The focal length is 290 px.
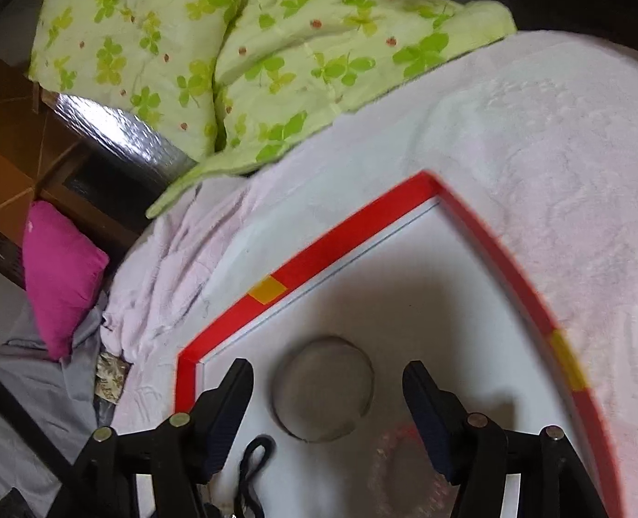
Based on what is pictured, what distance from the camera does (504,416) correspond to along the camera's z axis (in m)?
0.088

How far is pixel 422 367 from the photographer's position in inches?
3.81

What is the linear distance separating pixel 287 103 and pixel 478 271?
0.456m

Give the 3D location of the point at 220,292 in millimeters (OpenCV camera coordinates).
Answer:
(-123, 39, 337)

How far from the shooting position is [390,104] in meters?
0.308

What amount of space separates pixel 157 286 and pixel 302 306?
0.304 m

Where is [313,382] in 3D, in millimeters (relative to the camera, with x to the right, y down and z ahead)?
(-4, 74, 159)

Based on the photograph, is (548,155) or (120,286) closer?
(548,155)

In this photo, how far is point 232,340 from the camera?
0.759 feet

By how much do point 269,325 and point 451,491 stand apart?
0.168 metres

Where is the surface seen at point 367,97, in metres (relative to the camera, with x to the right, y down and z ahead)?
(0.066, -0.227, 0.346)

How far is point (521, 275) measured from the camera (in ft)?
0.306

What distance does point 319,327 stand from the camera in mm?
179

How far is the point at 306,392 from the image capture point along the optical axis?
15.9 centimetres

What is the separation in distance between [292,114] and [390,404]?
455mm

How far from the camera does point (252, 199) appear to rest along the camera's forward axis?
399mm

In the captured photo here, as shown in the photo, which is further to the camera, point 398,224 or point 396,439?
point 398,224

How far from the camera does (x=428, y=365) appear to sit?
0.123 m

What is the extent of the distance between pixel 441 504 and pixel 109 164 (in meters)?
1.081

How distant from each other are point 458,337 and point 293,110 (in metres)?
0.447

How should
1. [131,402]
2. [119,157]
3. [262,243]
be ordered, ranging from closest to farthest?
[262,243], [131,402], [119,157]

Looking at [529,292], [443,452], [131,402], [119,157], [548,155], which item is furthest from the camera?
[119,157]

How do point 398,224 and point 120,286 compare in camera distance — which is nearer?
point 398,224
